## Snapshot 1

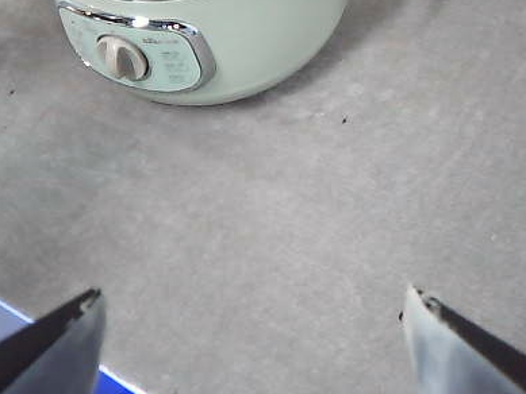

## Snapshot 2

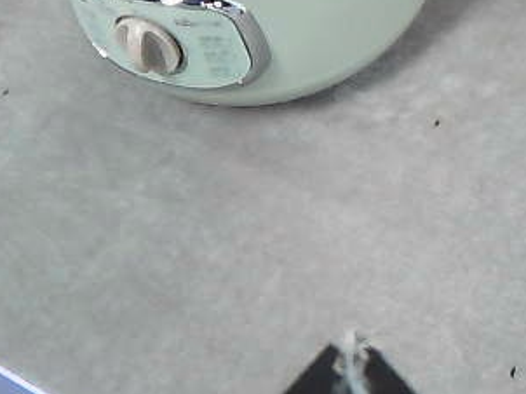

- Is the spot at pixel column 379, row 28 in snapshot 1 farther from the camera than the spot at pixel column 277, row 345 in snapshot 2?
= Yes.
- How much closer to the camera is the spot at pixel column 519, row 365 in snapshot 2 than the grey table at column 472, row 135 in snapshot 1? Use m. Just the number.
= 0.067
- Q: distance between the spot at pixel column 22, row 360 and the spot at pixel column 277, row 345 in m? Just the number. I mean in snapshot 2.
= 0.146
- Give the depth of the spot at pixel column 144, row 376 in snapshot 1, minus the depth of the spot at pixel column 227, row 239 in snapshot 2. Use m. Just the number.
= -0.063
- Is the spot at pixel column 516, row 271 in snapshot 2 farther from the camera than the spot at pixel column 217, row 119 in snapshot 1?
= No.
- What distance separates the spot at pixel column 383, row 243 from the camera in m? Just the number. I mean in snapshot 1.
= 0.433
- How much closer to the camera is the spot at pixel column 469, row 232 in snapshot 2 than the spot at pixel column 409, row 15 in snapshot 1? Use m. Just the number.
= 0.086
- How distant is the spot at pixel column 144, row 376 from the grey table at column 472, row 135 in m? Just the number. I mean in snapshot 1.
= 0.297
